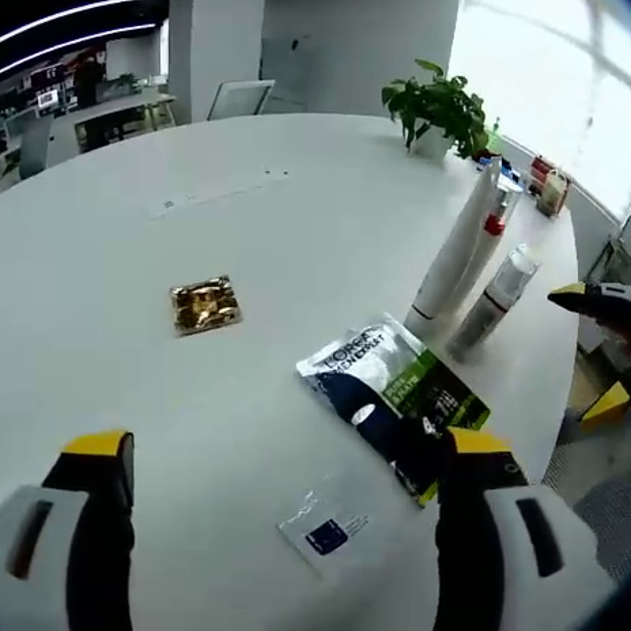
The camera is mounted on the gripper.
Query: Putting the crinkled gold foil packet at [206, 305] into the spot the potted plant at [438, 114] currently occupies means moving it which way in the image, right or left? Return JSON.
Result: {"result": "right"}
Query: After a horizontal flip of the image, would the crinkled gold foil packet at [206, 305] sit on the left side of the potted plant? Return JSON.
Result: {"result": "no"}
Query: Suppose a cable pulls the crinkled gold foil packet at [206, 305] and the potted plant toward the lens at the same speed. Does the crinkled gold foil packet at [206, 305] arrive first? Return JSON.
Result: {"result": "yes"}
Query: If a photographer sorted just the crinkled gold foil packet at [206, 305] and the potted plant into near and far layers, would the potted plant go in the foreground or the background? Return JSON.
Result: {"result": "the background"}
